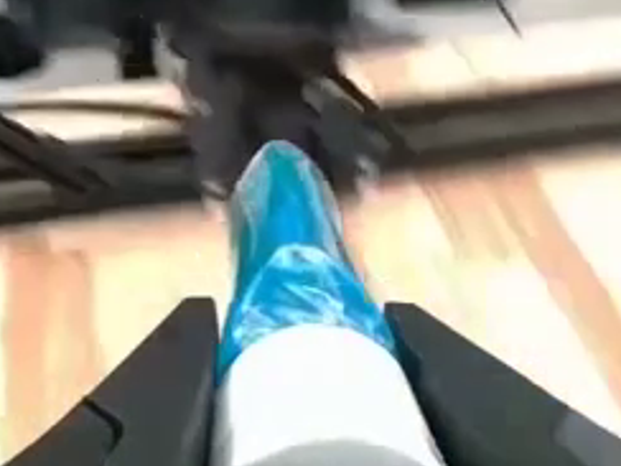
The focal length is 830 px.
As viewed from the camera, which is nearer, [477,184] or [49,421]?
[49,421]

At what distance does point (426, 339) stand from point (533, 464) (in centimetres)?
2.8

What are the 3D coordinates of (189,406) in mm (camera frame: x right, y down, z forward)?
(-11, 15, 74)

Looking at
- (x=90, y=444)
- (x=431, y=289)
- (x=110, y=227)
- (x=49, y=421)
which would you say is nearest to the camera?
(x=90, y=444)

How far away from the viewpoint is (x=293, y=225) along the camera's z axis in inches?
4.50

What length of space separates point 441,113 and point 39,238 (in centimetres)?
31.6

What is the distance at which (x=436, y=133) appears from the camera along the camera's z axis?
625 mm

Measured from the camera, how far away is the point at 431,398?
84 millimetres

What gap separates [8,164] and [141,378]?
22.27 inches

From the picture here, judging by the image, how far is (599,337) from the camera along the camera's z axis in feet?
1.608

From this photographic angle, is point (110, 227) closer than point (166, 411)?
No

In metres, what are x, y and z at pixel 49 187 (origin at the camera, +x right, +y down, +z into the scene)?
(-0.190, -0.033, 0.581)

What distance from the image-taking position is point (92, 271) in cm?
53.4

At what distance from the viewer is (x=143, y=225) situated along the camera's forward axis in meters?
0.571

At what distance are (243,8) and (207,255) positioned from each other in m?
0.377

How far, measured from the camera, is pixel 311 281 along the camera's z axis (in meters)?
0.096

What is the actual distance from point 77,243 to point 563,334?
1.034 feet

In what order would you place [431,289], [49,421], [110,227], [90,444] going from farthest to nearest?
[110,227]
[431,289]
[49,421]
[90,444]

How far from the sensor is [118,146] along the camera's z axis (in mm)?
615

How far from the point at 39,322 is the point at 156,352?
1.454 feet

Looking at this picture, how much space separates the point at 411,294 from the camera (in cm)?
51.7

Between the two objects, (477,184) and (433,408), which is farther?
(477,184)

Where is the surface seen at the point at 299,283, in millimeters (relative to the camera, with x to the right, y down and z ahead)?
(-2, 6, 95)
